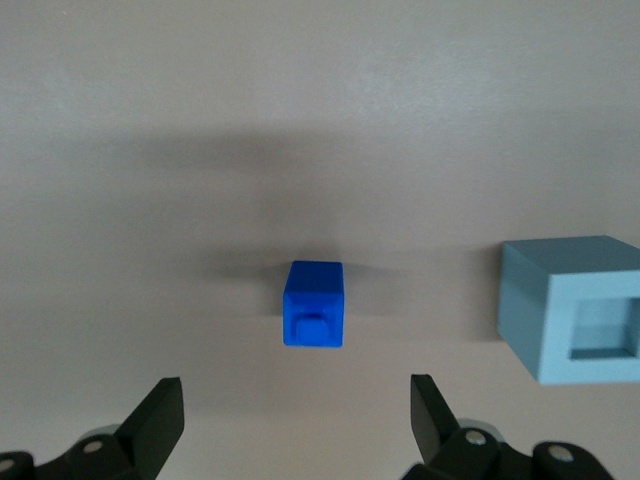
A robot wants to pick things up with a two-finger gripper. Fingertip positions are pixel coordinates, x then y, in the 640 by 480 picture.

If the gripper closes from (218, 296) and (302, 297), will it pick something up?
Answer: No

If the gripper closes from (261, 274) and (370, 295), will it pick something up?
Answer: Yes

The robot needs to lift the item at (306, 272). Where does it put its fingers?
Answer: [[272, 307], [356, 309]]

